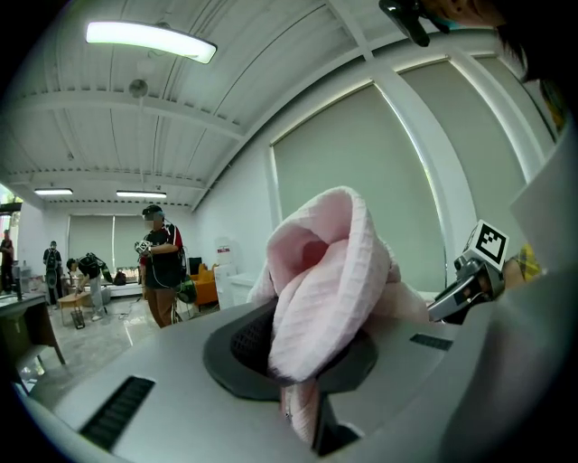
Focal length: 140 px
closer one (the point at (x=237, y=250), the person located at (x=161, y=263)) - The person located at (x=161, y=263).
the point at (x=225, y=255) z-depth - 2.1 m.
the point at (x=257, y=112) distance from the person located at (x=161, y=263) - 2.2 m.
point-to-point distance the point at (x=281, y=106)–the point at (x=201, y=211) - 3.4 m.
farther-by the point at (x=201, y=211) vs the point at (x=230, y=181) - 1.2 m.
the point at (x=181, y=295) depth estimate - 1.2 m.
camera range to the point at (x=281, y=106) - 1.3 m.
